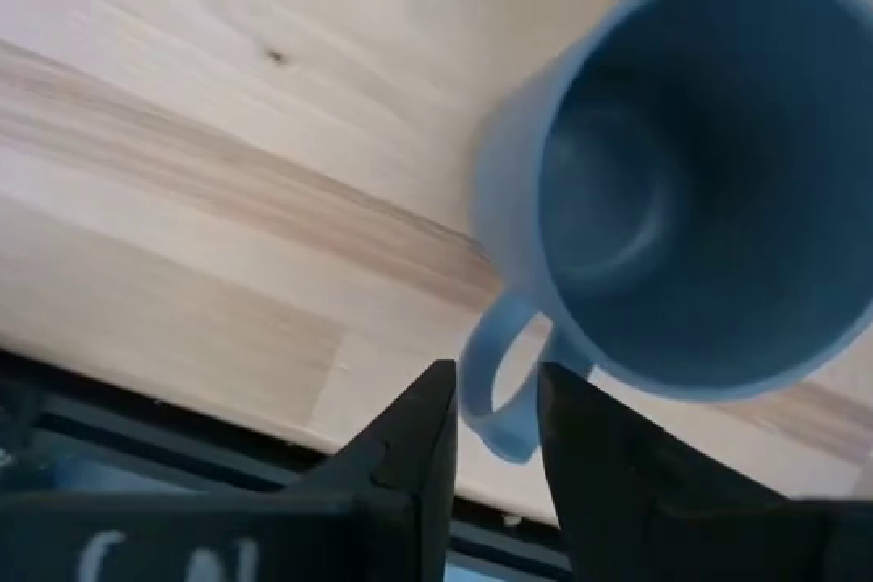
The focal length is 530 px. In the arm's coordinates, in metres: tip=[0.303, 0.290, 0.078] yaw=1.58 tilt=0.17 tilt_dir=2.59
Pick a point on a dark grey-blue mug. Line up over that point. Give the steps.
Dark grey-blue mug: pixel (712, 193)
Where the gripper would land: (459, 289)
Offset right in the image ≈ 0.083 m
Offset up in the image ≈ 0.036 m
Image right, in the arm's axes = (cos(yaw), sin(yaw)) = (cos(1.58), sin(1.58)) = (-0.009, 1.000)
Image up, in the arm's axes = (-sin(yaw), cos(yaw)) = (-1.000, -0.009)
Move = offset right × image right + offset up × image up = 0.083 × (-0.009, 1.000) + 0.036 × (-1.000, -0.009) = (-0.037, 0.083) m
Target = tip + move = (0.303, 0.290) + (-0.037, 0.083) = (0.266, 0.373) m
Distance to move = √((-0.037)² + 0.083²) = 0.091 m
Lined up already (within 0.02 m)? 0.091 ≥ 0.02, so no
